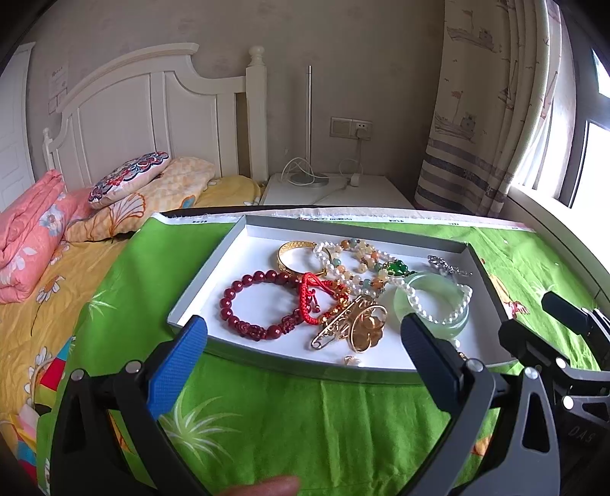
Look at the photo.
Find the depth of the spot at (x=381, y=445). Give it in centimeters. 10.9 cm
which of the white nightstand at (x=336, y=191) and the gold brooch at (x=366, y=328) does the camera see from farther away the white nightstand
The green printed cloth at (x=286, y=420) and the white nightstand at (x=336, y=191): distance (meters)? 0.769 m
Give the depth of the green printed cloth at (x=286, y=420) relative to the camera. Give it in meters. 0.128 m
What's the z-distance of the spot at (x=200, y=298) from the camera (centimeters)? 19.5 cm
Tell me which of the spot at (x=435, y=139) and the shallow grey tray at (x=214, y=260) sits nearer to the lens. the shallow grey tray at (x=214, y=260)
